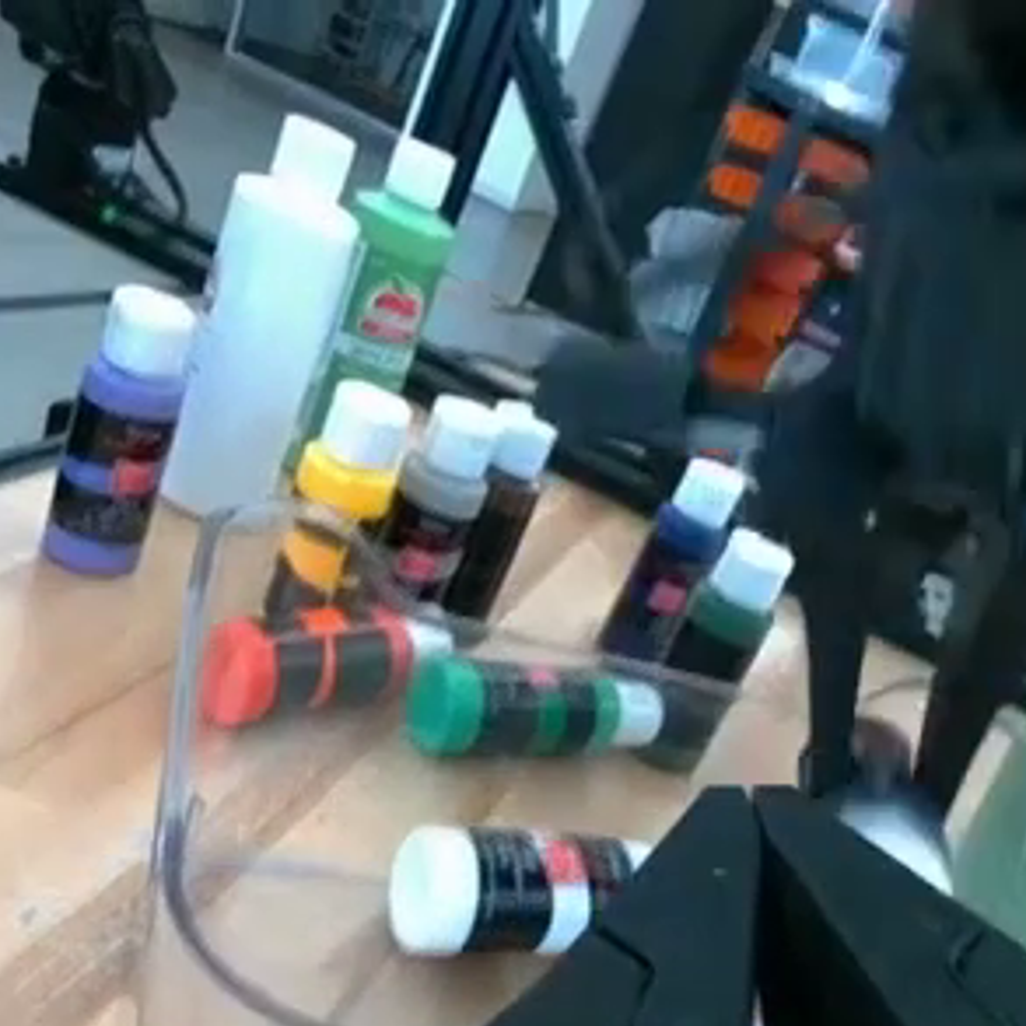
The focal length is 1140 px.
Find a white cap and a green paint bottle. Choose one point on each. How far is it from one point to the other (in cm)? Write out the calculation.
White cap: pixel (152, 320), depth ≈ 38.2 cm
Green paint bottle: pixel (400, 225), depth ≈ 51.6 cm
Difference in the image plane ≈ 9.8 cm
Depth difference = 51.6 - 38.2 = 13.4 cm
Distance = sqrt(difference in the image plane^2 + depth difference^2) = sqrt(9.8^2 + 13.4^2) = 16.6 cm
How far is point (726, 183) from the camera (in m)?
2.56
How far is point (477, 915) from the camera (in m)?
0.30
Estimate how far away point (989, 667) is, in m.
0.25
